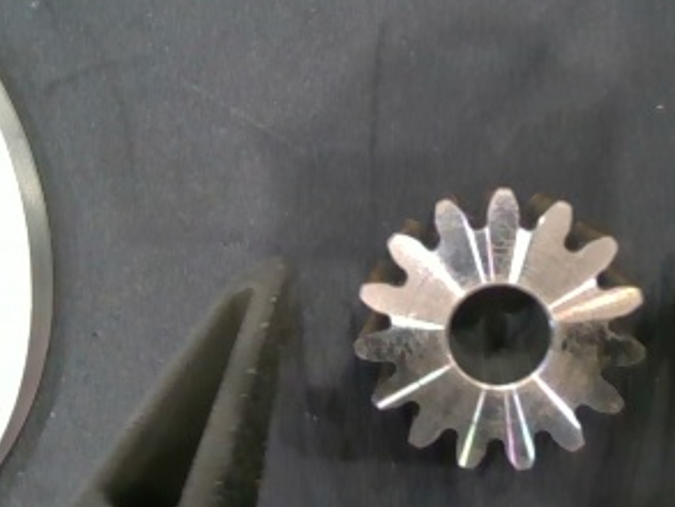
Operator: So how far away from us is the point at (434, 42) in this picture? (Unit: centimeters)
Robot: 12.6 centimeters
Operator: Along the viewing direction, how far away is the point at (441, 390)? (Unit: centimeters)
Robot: 11.0 centimeters
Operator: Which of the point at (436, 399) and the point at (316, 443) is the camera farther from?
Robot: the point at (316, 443)
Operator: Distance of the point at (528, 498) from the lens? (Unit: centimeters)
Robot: 13.4 centimeters
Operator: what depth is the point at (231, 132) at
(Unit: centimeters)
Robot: 13.3 centimeters
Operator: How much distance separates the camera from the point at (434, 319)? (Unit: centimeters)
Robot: 10.9 centimeters
